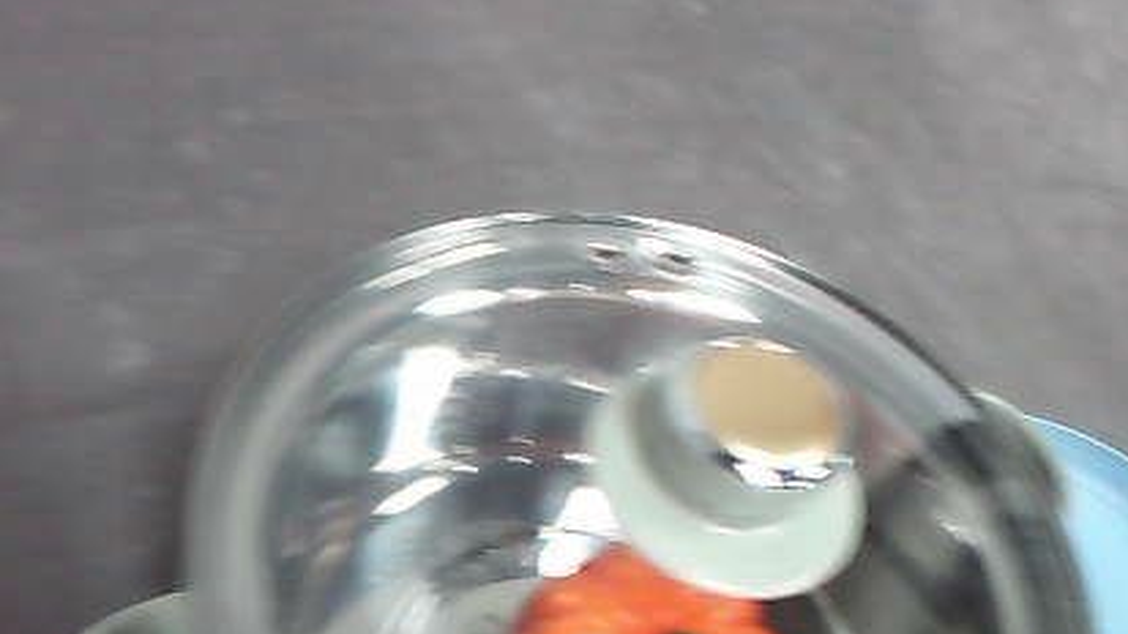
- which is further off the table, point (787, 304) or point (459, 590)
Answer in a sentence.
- Point (787, 304) is higher.
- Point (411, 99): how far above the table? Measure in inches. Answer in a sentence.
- It's 0.0 inches up.
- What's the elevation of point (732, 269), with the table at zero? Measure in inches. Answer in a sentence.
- It's 5.5 inches up.
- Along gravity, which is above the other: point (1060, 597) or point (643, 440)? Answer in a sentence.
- Point (643, 440) is higher.
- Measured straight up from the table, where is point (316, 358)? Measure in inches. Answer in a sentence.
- Its height is 5.4 inches.
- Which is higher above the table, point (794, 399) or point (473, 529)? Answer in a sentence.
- Point (794, 399) is higher.
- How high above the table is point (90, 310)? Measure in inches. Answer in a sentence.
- It's 0.0 inches up.
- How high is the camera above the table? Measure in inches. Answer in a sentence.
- The camera is at 15.4 inches.
